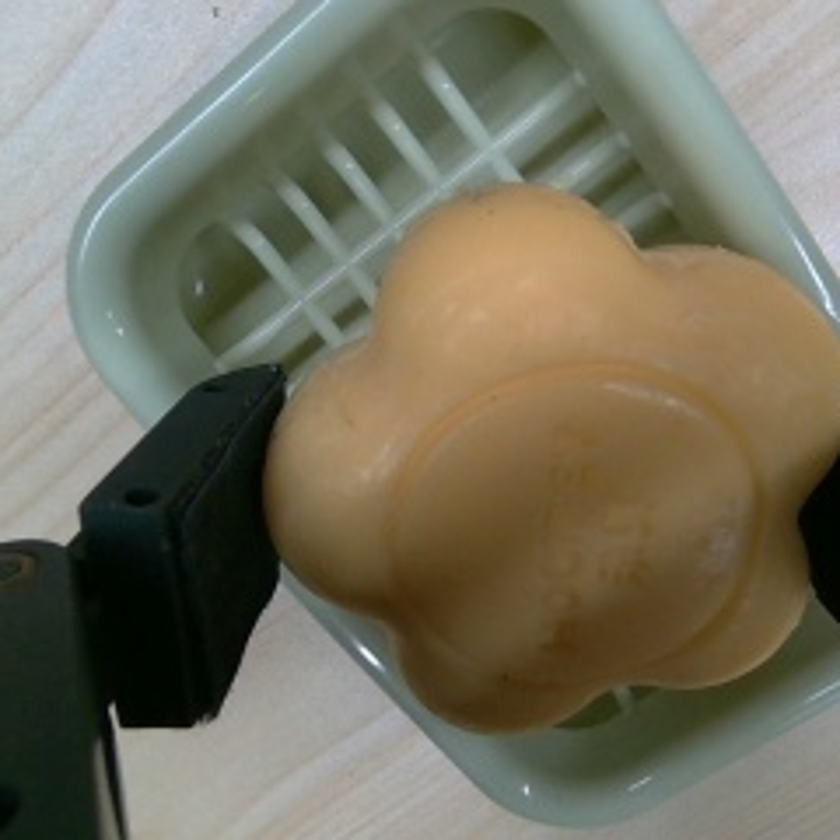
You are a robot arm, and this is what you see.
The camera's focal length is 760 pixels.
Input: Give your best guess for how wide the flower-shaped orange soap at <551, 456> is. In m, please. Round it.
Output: 0.06 m.
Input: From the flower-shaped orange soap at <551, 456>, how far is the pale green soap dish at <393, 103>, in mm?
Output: 66 mm.
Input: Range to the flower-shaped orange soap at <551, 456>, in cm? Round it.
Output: 7 cm.
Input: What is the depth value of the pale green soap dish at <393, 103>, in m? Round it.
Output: 0.11 m.
